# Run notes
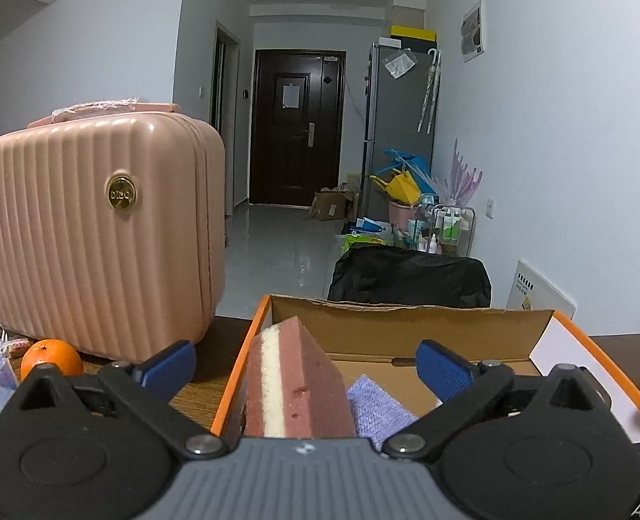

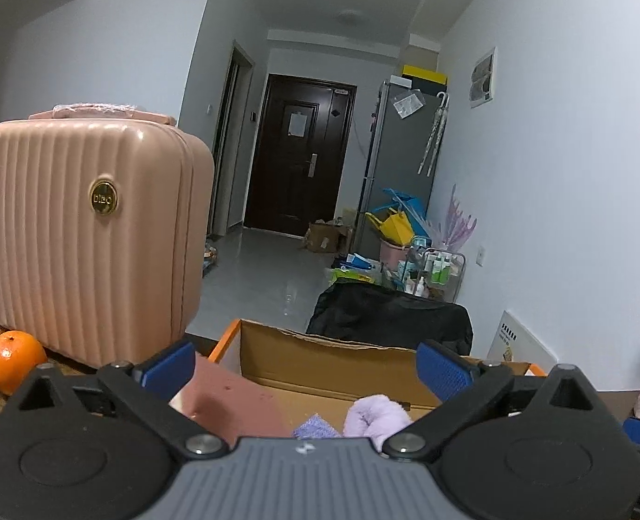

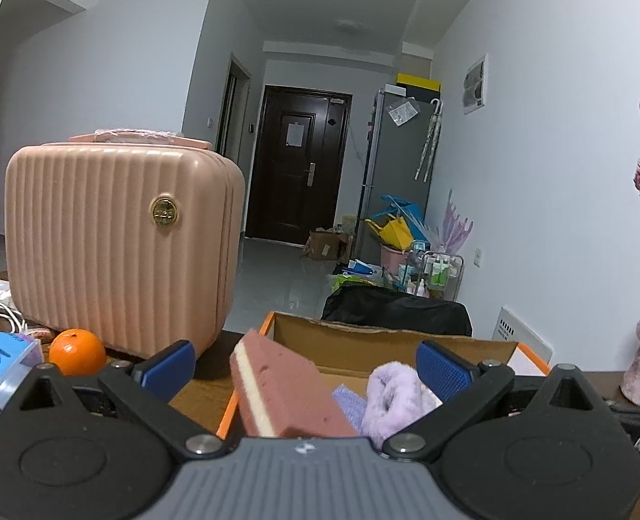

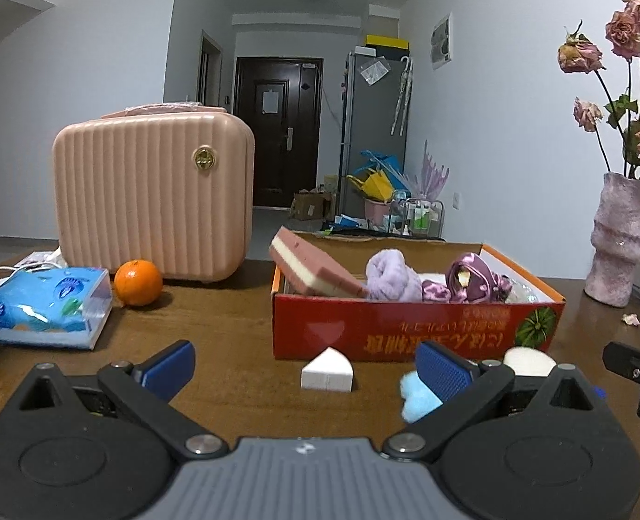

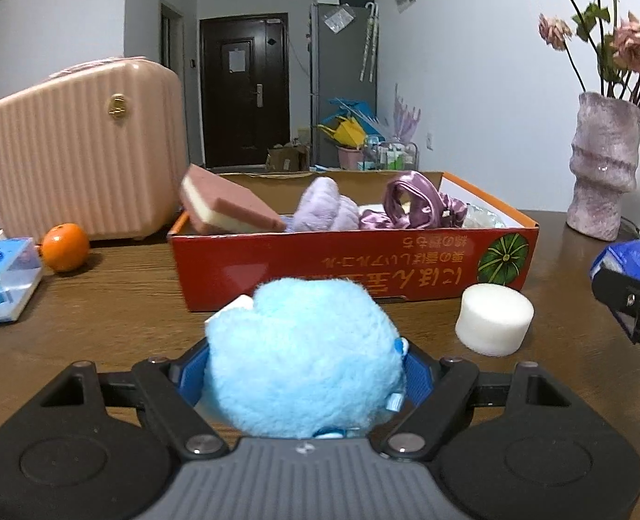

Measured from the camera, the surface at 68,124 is 13 inches away.
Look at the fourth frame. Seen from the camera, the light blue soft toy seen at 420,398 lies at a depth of 10 inches.
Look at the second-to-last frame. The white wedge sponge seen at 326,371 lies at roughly 11 inches from the camera.
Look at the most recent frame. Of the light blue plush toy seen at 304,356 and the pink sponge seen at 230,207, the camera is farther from the pink sponge.
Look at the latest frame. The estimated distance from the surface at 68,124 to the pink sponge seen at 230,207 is 11 inches.
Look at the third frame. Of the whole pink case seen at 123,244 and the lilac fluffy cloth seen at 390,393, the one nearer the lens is the lilac fluffy cloth.
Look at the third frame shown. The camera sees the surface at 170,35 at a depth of 85 inches.
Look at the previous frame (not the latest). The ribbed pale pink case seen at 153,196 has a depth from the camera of 17 inches.
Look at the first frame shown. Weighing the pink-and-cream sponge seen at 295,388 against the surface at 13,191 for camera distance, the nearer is the pink-and-cream sponge seen at 295,388.
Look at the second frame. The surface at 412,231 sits 95 inches from the camera.
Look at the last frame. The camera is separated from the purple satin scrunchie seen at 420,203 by 10 inches.
